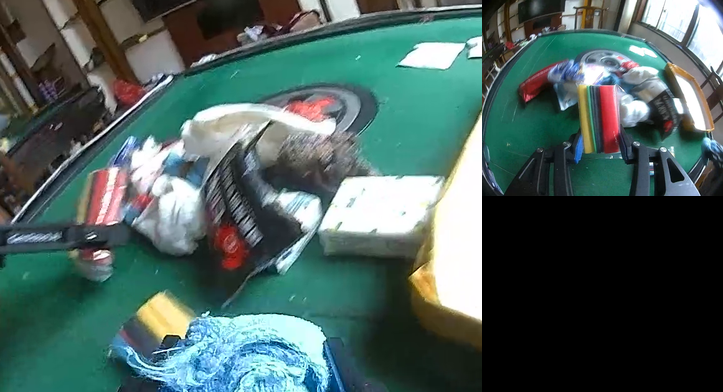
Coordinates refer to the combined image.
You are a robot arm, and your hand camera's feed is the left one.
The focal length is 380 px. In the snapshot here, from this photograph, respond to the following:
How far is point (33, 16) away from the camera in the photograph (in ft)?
9.66

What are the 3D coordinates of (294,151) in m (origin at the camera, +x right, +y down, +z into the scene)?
(0.039, -0.033, 0.281)

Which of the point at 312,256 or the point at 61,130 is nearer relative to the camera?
the point at 312,256

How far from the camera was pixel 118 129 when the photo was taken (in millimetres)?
756

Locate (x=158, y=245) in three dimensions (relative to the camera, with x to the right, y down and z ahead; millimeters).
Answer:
(-70, 41, 318)

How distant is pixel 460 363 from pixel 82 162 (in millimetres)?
676

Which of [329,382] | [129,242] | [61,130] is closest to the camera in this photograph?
[329,382]

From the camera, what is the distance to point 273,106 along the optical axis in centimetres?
50.1

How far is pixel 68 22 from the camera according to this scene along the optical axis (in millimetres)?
2929

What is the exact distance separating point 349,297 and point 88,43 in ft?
11.52

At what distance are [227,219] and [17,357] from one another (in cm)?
24.3

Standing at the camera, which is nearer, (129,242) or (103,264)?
(103,264)

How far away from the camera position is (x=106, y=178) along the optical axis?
304mm

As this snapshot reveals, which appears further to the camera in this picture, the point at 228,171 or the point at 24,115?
the point at 24,115

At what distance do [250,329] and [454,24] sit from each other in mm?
678

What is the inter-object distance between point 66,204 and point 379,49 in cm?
54.5

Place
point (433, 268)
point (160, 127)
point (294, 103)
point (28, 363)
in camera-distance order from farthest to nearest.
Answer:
point (160, 127), point (294, 103), point (28, 363), point (433, 268)

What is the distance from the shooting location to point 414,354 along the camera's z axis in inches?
6.42

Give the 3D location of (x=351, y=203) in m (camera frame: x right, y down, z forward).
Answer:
(0.070, 0.004, 0.239)

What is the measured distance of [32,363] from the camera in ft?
0.90

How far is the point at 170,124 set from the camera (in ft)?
2.07

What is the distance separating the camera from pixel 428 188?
8.62 inches

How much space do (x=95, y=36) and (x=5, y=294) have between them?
10.203ft
